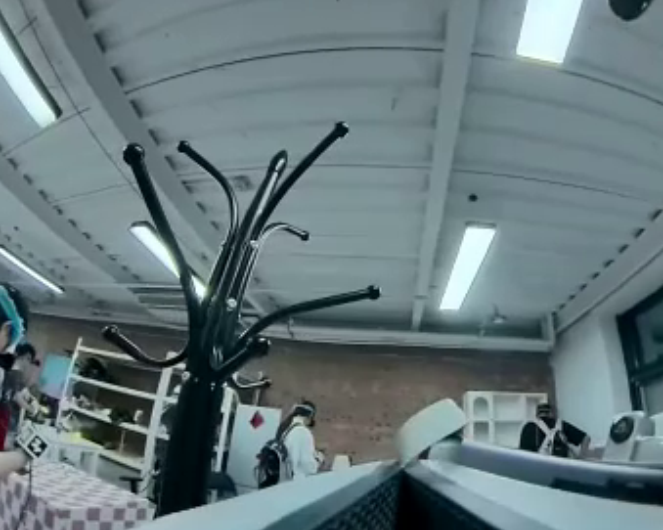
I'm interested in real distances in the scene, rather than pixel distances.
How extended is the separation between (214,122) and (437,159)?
1.393 m

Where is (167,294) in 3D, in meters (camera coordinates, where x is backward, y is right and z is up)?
(-3.877, -2.208, -0.331)

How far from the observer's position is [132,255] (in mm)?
3512

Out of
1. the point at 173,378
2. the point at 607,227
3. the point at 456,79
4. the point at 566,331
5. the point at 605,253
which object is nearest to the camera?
the point at 456,79

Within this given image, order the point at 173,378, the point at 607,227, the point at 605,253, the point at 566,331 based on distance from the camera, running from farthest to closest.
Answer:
the point at 173,378 → the point at 566,331 → the point at 605,253 → the point at 607,227

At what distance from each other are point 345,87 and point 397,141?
44.7 centimetres

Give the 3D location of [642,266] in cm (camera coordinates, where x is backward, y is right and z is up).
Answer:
(-168.7, 261.8, 11.4)

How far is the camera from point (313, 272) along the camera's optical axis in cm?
323.3

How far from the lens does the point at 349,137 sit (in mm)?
1800

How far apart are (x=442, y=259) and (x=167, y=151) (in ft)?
7.942

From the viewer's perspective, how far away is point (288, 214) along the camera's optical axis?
98.64 inches

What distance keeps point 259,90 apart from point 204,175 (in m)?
0.882

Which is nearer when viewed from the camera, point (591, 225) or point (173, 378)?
point (591, 225)

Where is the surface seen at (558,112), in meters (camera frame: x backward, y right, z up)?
(-1.290, 1.191, 0.921)

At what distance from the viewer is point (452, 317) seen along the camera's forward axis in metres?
3.472

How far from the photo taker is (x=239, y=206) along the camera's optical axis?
252.2cm

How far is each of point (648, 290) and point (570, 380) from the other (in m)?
1.466

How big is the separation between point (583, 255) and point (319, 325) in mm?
3208

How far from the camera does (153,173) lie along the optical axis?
6.759ft

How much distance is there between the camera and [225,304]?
376 millimetres

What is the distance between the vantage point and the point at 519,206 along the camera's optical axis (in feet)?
6.289

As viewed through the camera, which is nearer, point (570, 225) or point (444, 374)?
point (570, 225)
